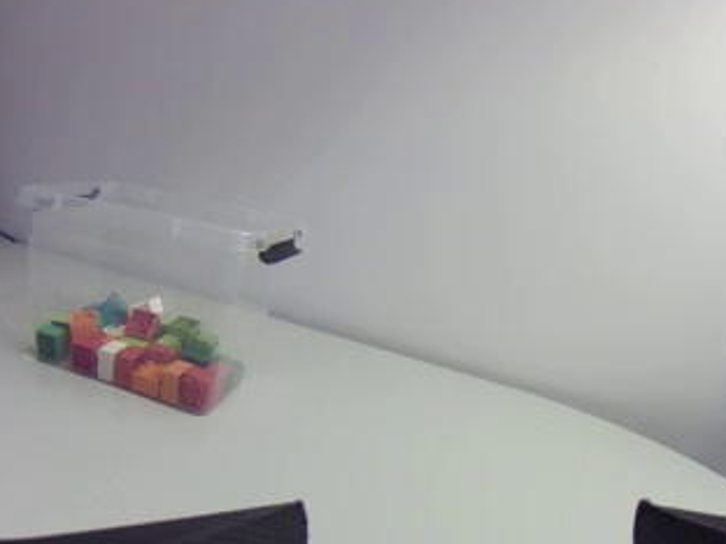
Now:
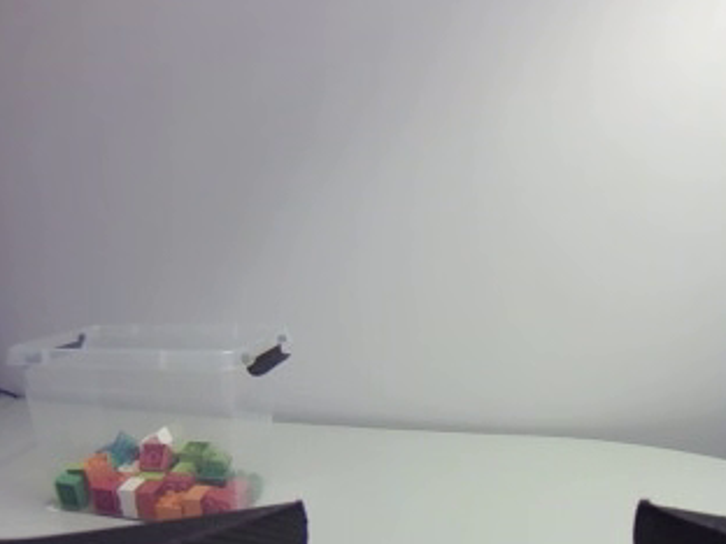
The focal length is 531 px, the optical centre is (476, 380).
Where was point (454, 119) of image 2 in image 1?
[520, 63]
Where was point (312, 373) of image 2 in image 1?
[315, 270]
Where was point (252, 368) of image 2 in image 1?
[263, 255]
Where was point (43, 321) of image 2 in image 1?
[57, 169]
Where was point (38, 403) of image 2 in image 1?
[37, 250]
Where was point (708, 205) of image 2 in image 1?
out of view
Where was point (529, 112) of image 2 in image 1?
[595, 76]
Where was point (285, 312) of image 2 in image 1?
[300, 207]
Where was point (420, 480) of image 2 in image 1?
[397, 404]
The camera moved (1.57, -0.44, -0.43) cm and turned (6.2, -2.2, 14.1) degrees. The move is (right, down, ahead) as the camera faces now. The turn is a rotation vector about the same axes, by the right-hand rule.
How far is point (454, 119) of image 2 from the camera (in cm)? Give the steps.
Same point in image 1: (520, 63)
Lens distortion: too large to triangulate
Estimated depth ~ 72.4 cm
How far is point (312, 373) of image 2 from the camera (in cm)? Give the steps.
Same point in image 1: (315, 270)
Lens distortion: too large to triangulate
Estimated depth ~ 80.5 cm
